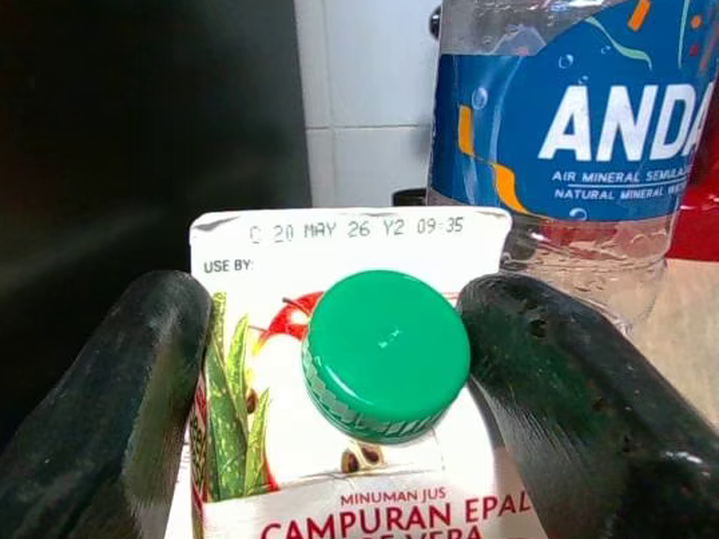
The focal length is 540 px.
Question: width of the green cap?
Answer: 0.027m

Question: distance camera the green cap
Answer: 0.089m

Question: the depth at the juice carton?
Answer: 0.091m

